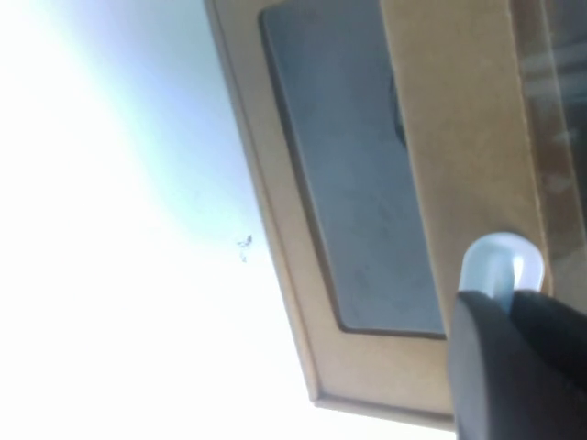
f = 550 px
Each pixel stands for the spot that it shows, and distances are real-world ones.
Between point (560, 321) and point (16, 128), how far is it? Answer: It's about 20.9 centimeters.
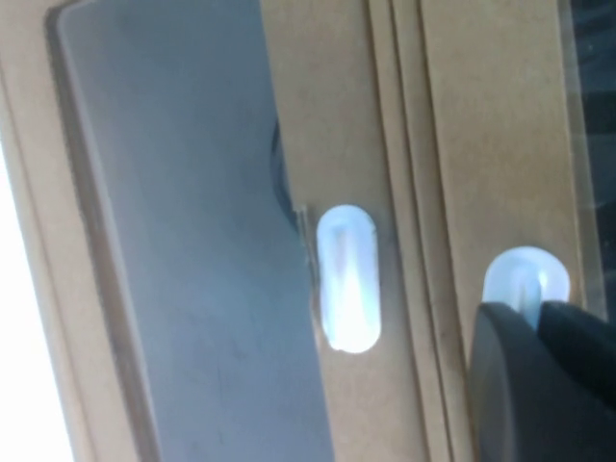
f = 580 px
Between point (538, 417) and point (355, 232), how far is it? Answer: It's about 6.0 centimeters.
